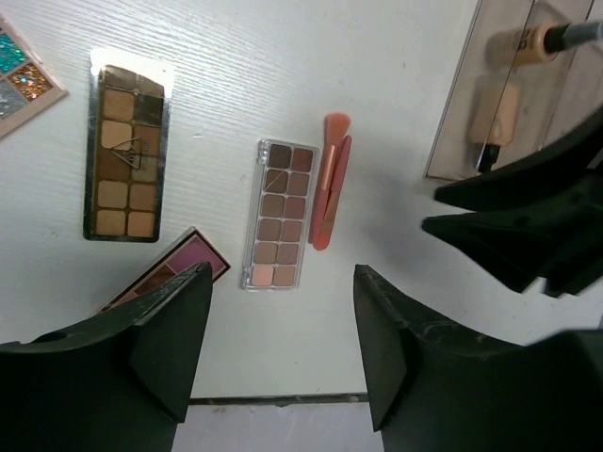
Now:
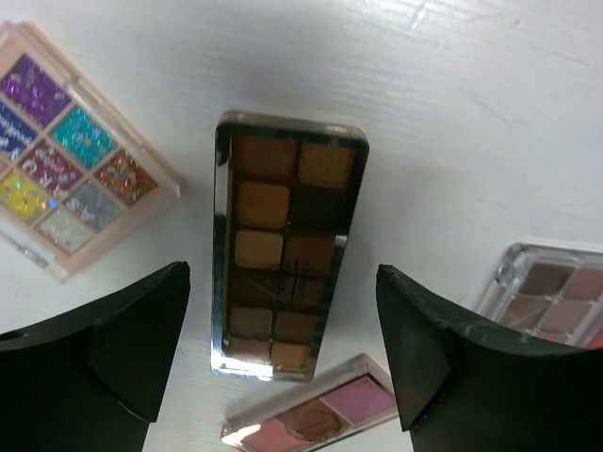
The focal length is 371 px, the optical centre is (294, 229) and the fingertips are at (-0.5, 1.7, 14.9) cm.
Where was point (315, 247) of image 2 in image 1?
[152, 133]
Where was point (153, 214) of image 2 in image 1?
[47, 107]
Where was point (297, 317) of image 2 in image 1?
[143, 189]
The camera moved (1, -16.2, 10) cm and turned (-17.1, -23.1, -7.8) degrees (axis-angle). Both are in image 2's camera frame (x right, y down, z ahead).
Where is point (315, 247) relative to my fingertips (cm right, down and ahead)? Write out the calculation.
Match in image 1: (152, 133)
Lens distortion: small
Without the rotation = (152, 133) rotated by (17.1, 23.1, 7.8) degrees = (324, 1)
Shift in y = 1 - 247 = -246 px
Pixels from centre = 1 - 229 = -228 px
Depth = (focal length × move down - pixels from centre × move ahead) / shift = (371 × (-16.2) - (-228) × 10) / (-246) = (-6010.2 - (-2280)) / (-246) = -3730.2 / (-246) = 15.2 cm
Right of the camera = (x - centre x) × depth / focal length = (315 - 294) × 15.2 / 371 = 0.9 cm
Down from the camera = (y - centre y) × depth / focal length = (247 - 229) × 15.2 / 371 = 0.7 cm
From the fingertips = (right, down, depth) - fingertips = (0.9, 0.7, 15.2) - (-0.5, 1.7, 14.9) = (1.4, -1.0, 0.3) cm
Is that point where the fingertips would close? maybe
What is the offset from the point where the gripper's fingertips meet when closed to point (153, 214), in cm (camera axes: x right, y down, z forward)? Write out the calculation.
Match in image 1: (47, 107)
Lens distortion: small
Without the rotation = (47, 107) rotated by (17.1, 23.1, 7.8) degrees = (229, -25)
Shift in y = -25 - 214 = -239 px
Pixels from centre = -25 - 229 = -254 px
Depth = (focal length × move down - pixels from centre × move ahead) / shift = (371 × (-16.2) - (-254) × 10) / (-239) = (-6010.2 - (-2540)) / (-239) = -3470.2 / (-239) = 14.5 cm
Right of the camera = (x - centre x) × depth / focal length = (153 - 294) × 14.5 / 371 = -5.5 cm
Down from the camera = (y - centre y) × depth / focal length = (214 - 229) × 14.5 / 371 = -0.6 cm
From the fingertips = (right, down, depth) - fingertips = (-5.5, -0.6, 14.5) - (-0.5, 1.7, 14.9) = (-5.0, -2.3, -0.4) cm
Is that point where the fingertips would close? no
